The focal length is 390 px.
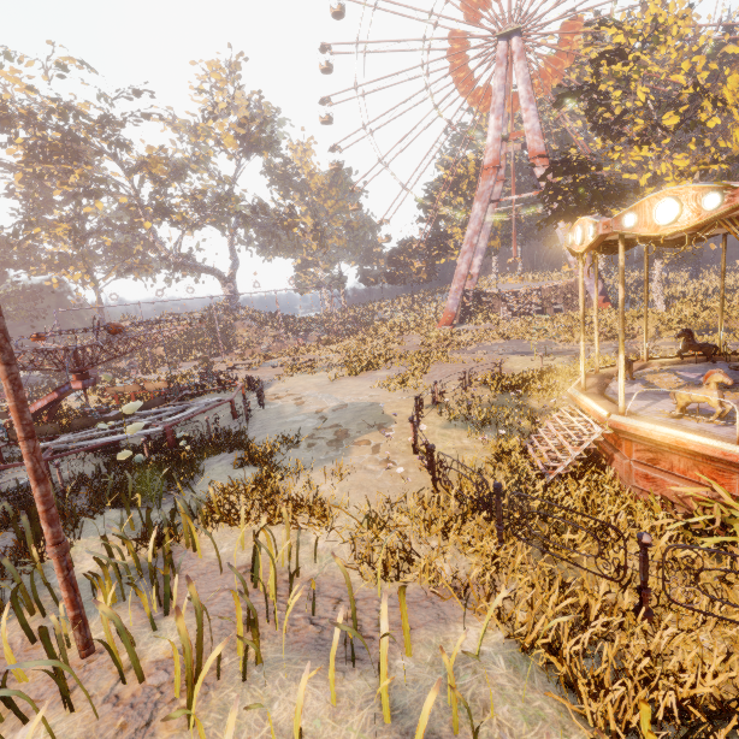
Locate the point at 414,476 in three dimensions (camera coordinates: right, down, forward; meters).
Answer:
(1.04, 2.46, 8.93)

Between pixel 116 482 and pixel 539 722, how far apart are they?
1087cm

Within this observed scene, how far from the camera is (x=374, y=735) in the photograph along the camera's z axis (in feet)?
11.4

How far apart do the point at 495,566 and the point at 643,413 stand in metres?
4.35

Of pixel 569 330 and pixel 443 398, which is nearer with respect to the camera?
pixel 443 398

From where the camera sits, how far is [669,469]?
6770 millimetres

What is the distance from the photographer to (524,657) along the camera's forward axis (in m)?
4.33

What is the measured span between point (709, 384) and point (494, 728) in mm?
6199

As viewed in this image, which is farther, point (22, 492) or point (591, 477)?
point (22, 492)

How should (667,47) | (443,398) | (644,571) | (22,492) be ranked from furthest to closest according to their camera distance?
1. (667,47)
2. (443,398)
3. (22,492)
4. (644,571)

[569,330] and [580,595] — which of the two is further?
[569,330]

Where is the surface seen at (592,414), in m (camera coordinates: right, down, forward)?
(4.56, 0.92, 7.85)

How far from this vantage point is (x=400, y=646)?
175 inches

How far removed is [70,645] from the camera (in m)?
5.16

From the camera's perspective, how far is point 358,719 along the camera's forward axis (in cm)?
364

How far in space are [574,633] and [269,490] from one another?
6.12m

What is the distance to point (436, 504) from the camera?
760cm

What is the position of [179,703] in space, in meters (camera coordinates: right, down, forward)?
(-1.84, 3.24, 3.78)

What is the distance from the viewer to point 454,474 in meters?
8.82

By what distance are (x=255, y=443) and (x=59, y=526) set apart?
7893 millimetres

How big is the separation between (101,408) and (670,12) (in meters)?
33.1

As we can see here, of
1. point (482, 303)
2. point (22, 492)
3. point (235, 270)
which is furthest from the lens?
point (235, 270)

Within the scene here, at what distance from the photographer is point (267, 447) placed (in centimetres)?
1098
